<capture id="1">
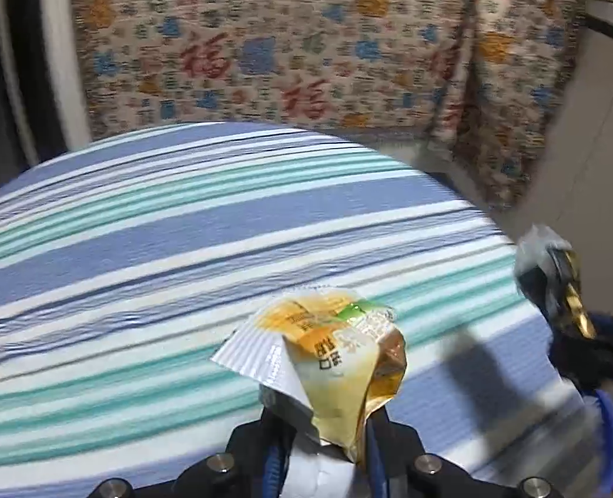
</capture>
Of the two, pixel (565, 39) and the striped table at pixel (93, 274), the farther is pixel (565, 39).
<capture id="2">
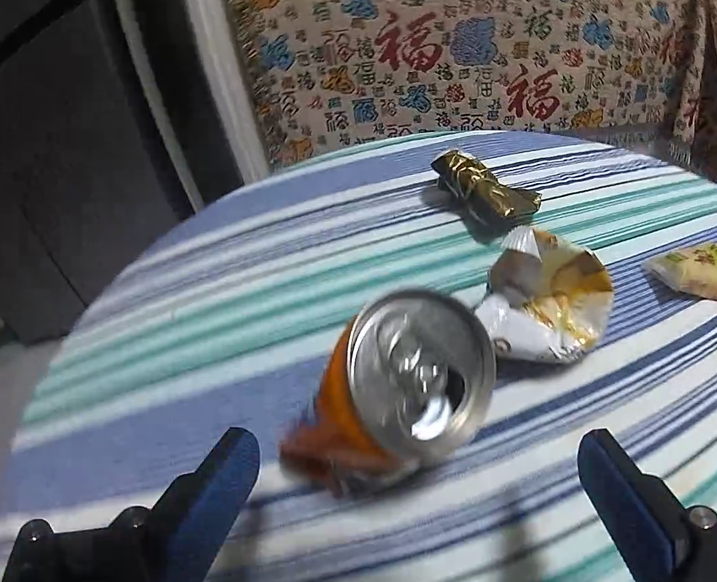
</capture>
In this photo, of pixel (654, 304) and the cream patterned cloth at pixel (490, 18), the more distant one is the cream patterned cloth at pixel (490, 18).
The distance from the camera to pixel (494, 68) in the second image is 25.4in.
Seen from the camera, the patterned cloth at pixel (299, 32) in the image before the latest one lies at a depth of 28.0in.
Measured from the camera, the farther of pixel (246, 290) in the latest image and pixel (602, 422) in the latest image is pixel (246, 290) in the latest image.
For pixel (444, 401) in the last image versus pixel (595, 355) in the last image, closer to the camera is pixel (444, 401) in the last image.
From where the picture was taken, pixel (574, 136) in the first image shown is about 22.9in away.
